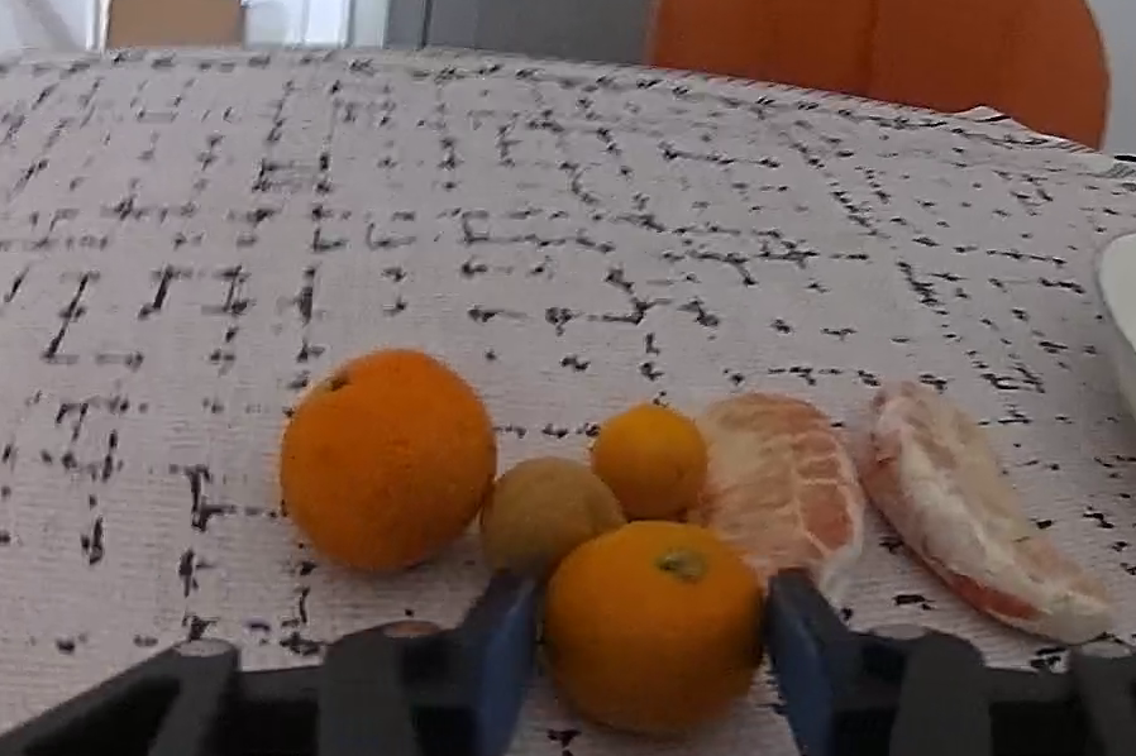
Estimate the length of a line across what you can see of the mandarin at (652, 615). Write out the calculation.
True size ≈ 3.4 cm
Endpoints: (647, 736), (657, 522)
Size in pixels = √((657 − 647)² + (736 − 522)²) = 214 px
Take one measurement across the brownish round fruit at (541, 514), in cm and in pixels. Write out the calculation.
True size ≈ 2.6 cm
Endpoints: (486, 558), (595, 473)
Size in pixels = √((595 − 486)² + (558 − 473)²) = 138 px
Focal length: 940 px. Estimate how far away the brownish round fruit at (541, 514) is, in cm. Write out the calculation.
Depth = focal length × true size / size in pixels = 940 × 2.6 / 138 = 17.7 cm
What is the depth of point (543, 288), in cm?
26.3
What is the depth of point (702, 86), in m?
0.462
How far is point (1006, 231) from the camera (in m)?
0.379
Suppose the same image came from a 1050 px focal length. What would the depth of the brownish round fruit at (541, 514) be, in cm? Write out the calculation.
Depth = focal length × true size / size in pixels = 1050 × 2.6 / 138 = 19.8 cm
